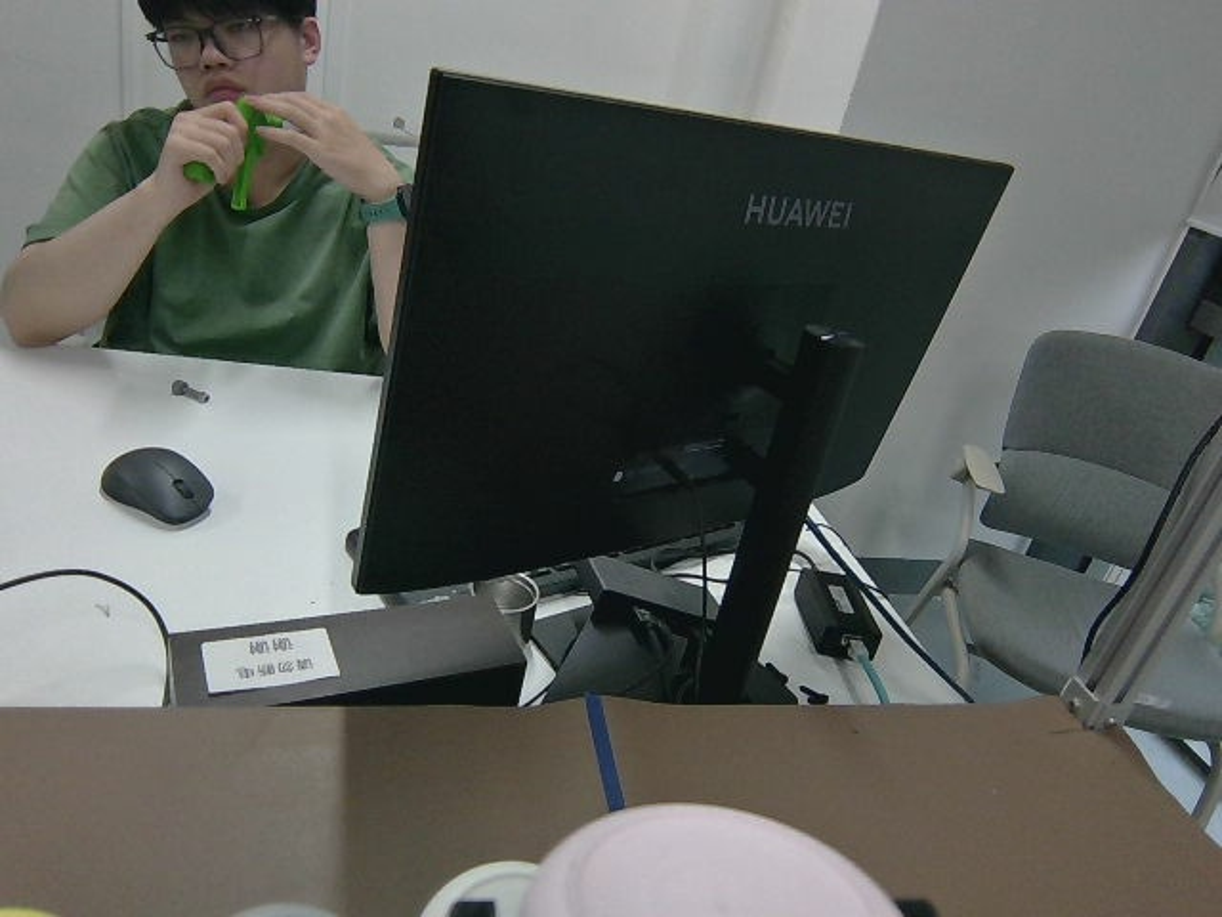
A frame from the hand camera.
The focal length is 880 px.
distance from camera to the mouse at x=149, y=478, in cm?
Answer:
It's 79.5 cm away.
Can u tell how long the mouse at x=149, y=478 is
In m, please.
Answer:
My estimate is 0.097 m.
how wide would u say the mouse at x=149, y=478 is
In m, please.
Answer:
0.063 m or so.
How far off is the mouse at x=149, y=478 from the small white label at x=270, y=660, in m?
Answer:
Roughly 0.310 m in a straight line.
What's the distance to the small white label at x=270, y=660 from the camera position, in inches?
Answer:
Approximately 22.8 in.
